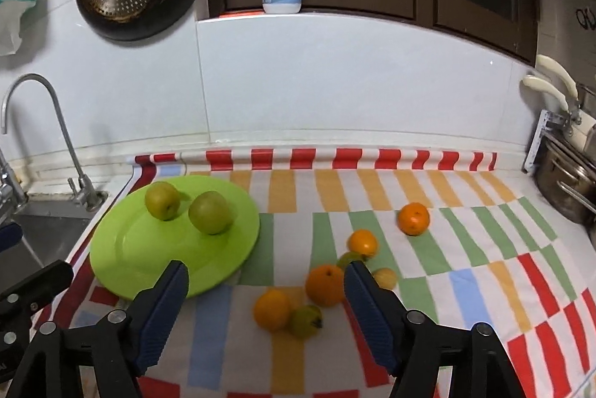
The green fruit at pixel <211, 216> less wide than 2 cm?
no
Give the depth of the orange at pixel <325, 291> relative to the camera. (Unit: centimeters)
roughly 21.6 cm
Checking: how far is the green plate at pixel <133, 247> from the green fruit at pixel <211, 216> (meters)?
roughly 0.112 m
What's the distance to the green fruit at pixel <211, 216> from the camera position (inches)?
roughly 11.4 in
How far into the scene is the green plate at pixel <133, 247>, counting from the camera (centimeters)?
roughly 29.3 cm
